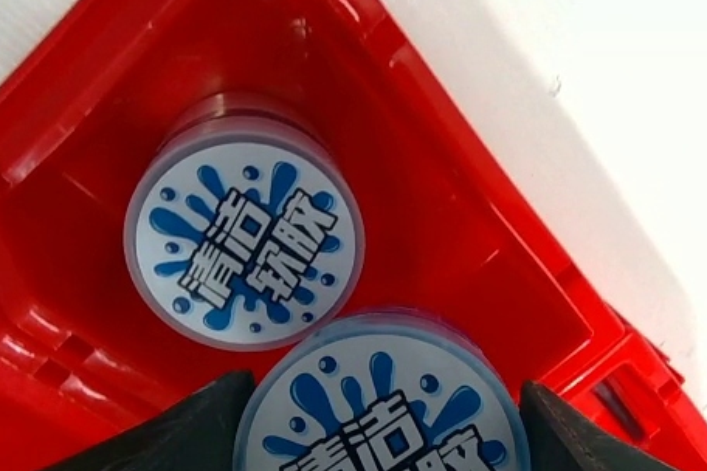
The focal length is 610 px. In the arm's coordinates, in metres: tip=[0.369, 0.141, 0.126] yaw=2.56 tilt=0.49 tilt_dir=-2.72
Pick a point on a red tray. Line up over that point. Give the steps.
Red tray: at (25, 192)
Where the gripper would land: (384, 391)
Gap right in the image ≈ -0.088 m
Gap up in the image ≈ 0.037 m
Image right, in the arm's axes = (cos(yaw), sin(yaw)) = (cos(2.56), sin(2.56)) = (-0.836, 0.549)
Image up, in the arm's axes = (-sin(yaw), cos(yaw)) = (-0.549, -0.836)
Move = gap right × image right + gap up × image up = -0.088 × (-0.836, 0.549) + 0.037 × (-0.549, -0.836) = (0.053, -0.079) m
Goal = tip + move = (0.369, 0.141) + (0.053, -0.079) = (0.422, 0.062) m
Length of the move = √(0.053² + (-0.079)²) = 0.095 m
Lined up before the move (within 0.02 m)? 0.095 ≥ 0.02, so no
